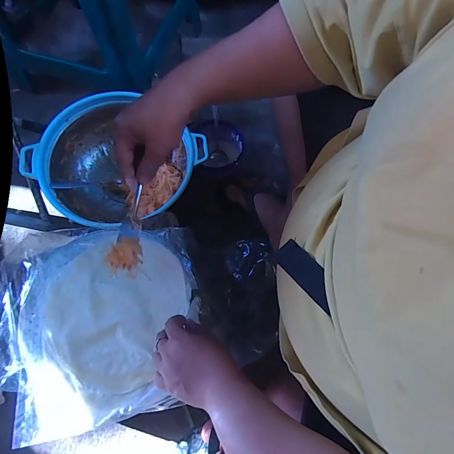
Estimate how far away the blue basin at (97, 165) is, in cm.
59.6
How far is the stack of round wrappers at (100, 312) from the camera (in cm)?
44.3
